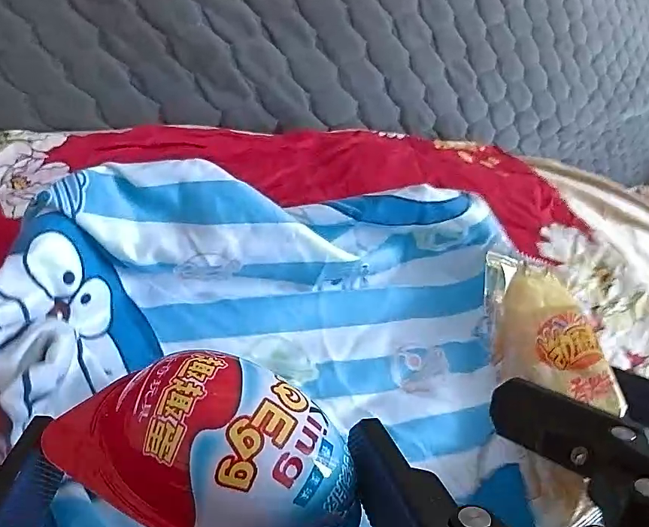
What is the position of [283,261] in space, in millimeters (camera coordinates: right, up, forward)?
(-22, 1, 248)

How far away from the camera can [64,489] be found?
0.146 metres

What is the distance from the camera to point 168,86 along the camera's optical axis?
424 millimetres

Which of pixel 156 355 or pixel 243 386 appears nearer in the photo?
pixel 243 386

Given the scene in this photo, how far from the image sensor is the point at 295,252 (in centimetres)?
24.6

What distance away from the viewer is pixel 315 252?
0.252 m

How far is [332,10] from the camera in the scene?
461 mm

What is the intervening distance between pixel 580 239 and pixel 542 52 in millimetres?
383

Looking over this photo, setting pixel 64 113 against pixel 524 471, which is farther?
pixel 64 113

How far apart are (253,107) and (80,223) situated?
0.320 meters

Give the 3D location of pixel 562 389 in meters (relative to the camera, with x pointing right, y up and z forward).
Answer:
(0.078, -0.037, 0.131)

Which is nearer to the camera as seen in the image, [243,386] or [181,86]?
[243,386]

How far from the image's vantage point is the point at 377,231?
10.95 inches

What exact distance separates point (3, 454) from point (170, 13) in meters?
0.409

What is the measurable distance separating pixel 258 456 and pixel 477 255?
0.835 feet

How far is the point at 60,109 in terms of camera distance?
38.1 cm

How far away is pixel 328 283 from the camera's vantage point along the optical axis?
0.277 m
